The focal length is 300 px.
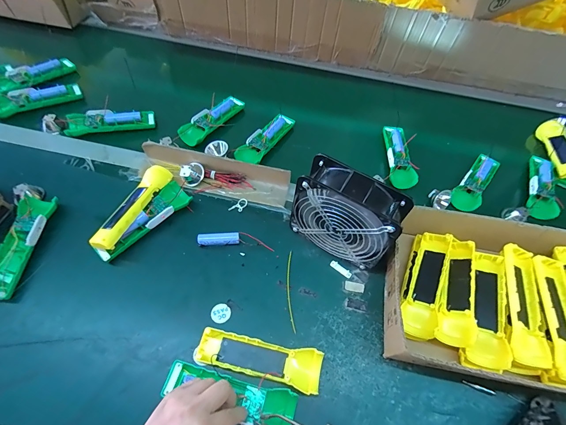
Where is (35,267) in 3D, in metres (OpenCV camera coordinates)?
(-0.379, 0.084, 0.463)

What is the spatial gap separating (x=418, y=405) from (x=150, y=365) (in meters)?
0.360

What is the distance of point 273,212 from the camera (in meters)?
0.544

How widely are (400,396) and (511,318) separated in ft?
0.602

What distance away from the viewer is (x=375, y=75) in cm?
83.7

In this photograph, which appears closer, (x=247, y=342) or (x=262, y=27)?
(x=247, y=342)

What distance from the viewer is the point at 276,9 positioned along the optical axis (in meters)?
0.743

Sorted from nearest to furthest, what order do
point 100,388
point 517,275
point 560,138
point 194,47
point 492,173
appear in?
point 100,388, point 517,275, point 492,173, point 560,138, point 194,47

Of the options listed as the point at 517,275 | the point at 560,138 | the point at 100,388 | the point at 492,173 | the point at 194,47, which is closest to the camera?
the point at 100,388

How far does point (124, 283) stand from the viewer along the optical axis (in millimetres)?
465

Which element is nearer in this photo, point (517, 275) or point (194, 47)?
point (517, 275)

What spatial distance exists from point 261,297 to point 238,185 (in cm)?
21.0

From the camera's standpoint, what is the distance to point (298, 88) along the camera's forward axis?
3.071 feet

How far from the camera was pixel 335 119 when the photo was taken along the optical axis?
993mm

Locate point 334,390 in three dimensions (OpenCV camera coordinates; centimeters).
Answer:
(6.8, 23.6, 40.1)

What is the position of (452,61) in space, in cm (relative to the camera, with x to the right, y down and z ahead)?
(43.1, -38.3, 77.0)

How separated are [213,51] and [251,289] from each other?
2.339 feet

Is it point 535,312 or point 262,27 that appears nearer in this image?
point 535,312

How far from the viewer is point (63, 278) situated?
18.14 inches

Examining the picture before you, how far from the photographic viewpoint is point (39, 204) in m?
0.493

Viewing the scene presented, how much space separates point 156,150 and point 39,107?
31.2 centimetres

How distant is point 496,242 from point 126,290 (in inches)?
23.07

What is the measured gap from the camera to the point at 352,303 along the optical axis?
18.24 inches
